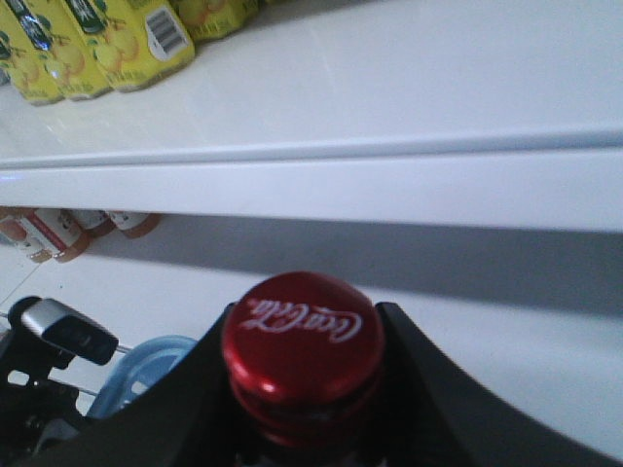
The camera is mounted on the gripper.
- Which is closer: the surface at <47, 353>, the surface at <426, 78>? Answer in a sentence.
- The closer one is the surface at <426, 78>.
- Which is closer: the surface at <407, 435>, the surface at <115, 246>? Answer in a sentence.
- The closer one is the surface at <407, 435>.
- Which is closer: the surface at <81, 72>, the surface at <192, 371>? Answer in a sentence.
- The closer one is the surface at <192, 371>.
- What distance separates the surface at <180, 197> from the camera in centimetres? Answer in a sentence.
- The depth is 26.5 centimeters.
